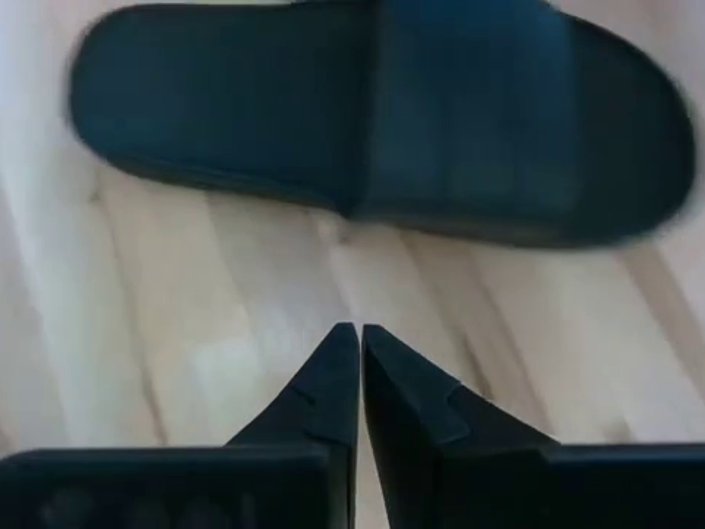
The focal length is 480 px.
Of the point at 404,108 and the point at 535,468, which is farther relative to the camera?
the point at 404,108

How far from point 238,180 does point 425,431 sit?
14.8cm

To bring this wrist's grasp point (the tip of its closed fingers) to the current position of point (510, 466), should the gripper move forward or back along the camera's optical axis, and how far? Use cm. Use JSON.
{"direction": "back", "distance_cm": 6.4}

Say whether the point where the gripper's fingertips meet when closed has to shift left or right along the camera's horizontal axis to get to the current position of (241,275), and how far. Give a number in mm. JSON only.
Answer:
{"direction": "left", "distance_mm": 52}

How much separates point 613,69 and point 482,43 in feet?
0.18

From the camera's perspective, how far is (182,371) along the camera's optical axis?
0.20 meters

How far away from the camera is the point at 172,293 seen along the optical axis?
0.670 feet

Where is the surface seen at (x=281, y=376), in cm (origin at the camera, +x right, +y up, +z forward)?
(-3.0, -4.7, 19.7)

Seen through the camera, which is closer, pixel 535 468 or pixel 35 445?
pixel 535 468

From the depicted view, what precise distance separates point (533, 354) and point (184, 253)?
0.15 metres

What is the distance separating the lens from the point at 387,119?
171mm

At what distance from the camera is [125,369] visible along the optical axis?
7.83 inches

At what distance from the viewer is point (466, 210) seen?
16.8cm

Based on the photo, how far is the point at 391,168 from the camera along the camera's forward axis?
167 mm

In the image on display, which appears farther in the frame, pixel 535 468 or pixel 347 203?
pixel 347 203

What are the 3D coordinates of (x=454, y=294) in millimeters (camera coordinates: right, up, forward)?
(42, -12, 202)

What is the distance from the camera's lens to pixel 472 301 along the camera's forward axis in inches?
7.92

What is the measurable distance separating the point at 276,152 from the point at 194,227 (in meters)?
0.05

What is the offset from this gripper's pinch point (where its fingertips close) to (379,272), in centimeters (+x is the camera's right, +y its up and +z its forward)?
(0.7, 1.5, 9.5)

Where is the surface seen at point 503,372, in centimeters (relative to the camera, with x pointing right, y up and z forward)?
(6.0, -4.3, 19.6)

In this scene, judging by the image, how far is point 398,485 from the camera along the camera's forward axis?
0.08 metres

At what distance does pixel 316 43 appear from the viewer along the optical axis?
0.643 feet

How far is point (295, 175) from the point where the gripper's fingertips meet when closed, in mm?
98

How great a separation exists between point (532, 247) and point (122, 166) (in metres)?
0.18

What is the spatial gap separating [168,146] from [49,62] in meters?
0.09
